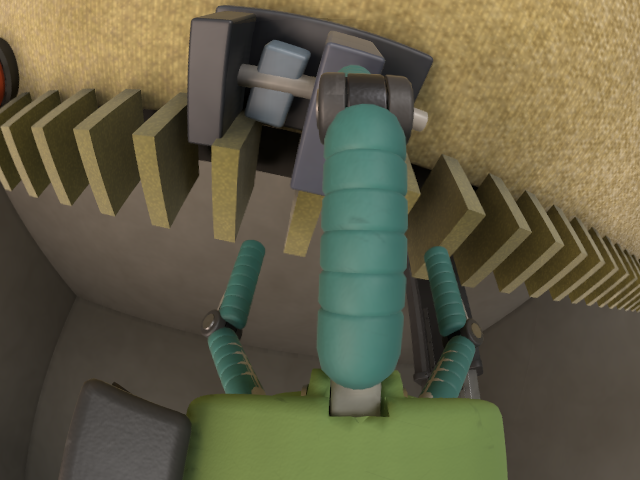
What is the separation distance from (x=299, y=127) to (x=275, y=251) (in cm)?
148.1

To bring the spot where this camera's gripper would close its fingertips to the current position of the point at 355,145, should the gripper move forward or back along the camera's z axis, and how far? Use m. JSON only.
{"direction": "back", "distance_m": 0.090}

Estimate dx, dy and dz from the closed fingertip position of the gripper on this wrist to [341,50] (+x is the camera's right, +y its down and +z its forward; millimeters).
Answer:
(-5, -56, -41)

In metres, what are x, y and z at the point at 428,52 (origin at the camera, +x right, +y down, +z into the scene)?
(0.072, -0.124, 0.148)

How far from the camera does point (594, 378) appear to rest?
3.631 ft

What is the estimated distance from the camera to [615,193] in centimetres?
20.2

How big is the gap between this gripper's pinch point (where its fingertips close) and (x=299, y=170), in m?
0.030

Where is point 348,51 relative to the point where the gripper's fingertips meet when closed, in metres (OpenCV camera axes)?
(-0.002, -0.056, -0.040)

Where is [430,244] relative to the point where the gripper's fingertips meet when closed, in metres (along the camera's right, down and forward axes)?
(0.071, 0.019, 0.074)

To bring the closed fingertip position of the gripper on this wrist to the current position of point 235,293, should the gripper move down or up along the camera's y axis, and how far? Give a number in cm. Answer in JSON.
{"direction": "down", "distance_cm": 4.0}

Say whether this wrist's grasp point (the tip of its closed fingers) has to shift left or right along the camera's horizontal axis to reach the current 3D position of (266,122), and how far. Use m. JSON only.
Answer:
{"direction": "left", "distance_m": 0.046}

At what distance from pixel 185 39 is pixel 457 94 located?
196mm

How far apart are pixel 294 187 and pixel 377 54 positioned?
2.99 inches

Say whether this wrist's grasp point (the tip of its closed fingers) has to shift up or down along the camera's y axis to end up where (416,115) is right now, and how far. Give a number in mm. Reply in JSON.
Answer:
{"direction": "up", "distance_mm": 60}

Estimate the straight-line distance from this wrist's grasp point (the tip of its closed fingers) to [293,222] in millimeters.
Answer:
61

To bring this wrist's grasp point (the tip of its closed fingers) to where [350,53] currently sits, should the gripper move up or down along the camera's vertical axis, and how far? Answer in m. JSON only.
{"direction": "up", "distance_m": 0.055}

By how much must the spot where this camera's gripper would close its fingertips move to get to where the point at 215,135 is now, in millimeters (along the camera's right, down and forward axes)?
(-72, -44, 14)

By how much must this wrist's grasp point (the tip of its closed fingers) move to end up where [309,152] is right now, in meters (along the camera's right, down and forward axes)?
(-0.018, -0.025, -0.004)

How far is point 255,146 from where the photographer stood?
7.69 inches

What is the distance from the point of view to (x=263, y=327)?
8.282 feet
